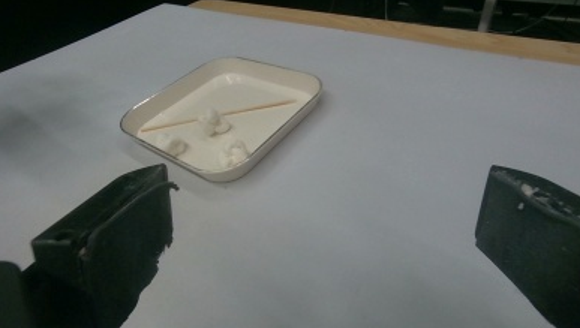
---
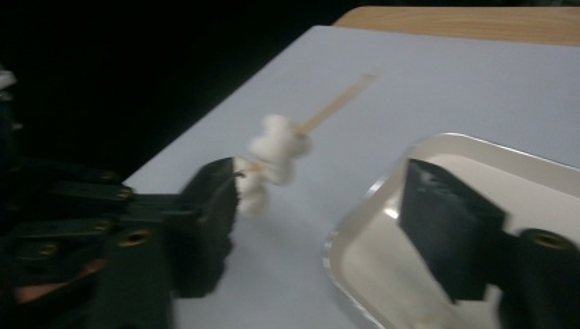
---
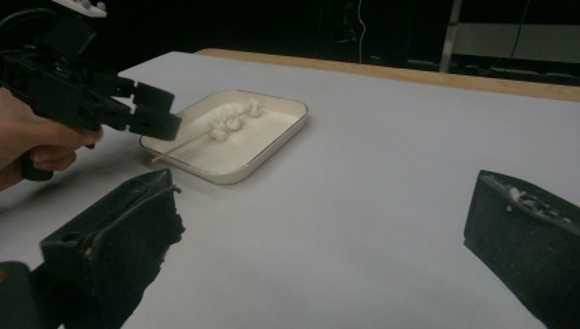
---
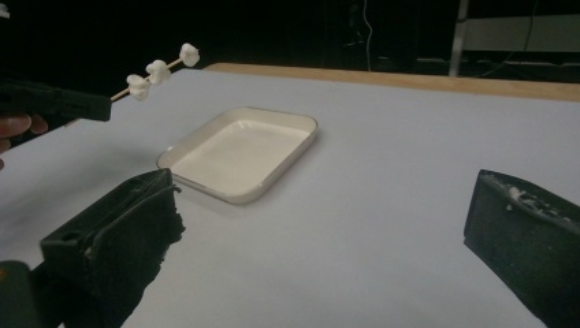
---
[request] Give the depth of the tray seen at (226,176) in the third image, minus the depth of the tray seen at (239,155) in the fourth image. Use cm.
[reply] -9.0
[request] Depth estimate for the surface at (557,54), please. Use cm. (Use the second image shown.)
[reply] 26.6
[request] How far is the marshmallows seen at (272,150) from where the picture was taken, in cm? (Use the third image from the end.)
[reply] 11.4
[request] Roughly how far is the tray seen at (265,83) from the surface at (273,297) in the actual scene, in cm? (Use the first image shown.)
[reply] 23.3
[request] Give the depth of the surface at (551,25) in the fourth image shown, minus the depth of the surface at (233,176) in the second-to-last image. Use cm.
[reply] 104.1
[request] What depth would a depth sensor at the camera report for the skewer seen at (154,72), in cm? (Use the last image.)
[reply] 29.2
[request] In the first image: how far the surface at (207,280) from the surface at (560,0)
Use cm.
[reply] 177.3
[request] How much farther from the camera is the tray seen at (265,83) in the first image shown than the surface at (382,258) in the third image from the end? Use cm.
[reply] 13.9
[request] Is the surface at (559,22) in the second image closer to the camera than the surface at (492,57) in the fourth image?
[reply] Yes
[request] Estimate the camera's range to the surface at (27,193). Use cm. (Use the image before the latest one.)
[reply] 29.6
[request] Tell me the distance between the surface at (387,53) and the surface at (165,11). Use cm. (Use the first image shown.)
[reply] 43.4
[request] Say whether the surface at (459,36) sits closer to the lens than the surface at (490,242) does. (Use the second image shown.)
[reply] No
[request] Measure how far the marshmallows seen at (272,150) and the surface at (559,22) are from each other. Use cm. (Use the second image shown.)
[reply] 38.5
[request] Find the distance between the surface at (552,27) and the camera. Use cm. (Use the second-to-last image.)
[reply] 130.2
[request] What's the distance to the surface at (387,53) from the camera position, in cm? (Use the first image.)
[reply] 36.7
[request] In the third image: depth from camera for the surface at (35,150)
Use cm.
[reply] 25.6
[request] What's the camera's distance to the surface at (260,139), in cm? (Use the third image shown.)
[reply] 32.8
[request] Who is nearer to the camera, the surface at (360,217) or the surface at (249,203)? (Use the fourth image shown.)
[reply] surface at (360,217)
